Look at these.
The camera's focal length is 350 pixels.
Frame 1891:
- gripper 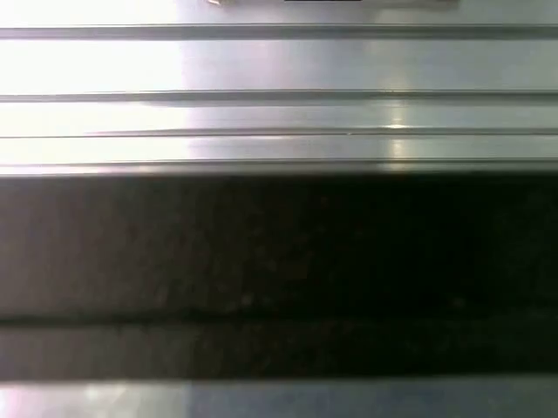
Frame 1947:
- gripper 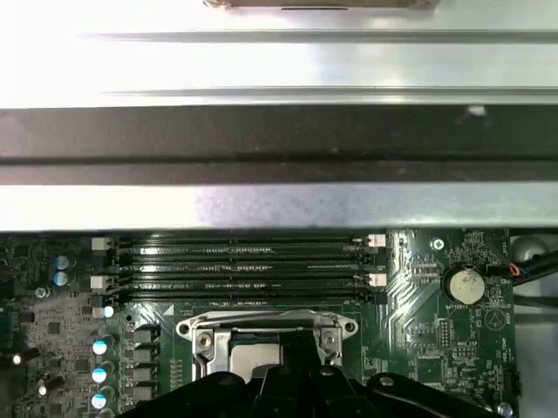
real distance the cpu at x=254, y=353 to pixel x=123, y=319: 77 mm.
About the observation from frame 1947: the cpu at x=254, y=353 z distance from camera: 187 mm.
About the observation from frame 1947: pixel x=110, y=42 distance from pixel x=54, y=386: 208 mm.
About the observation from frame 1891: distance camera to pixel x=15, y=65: 197 mm.
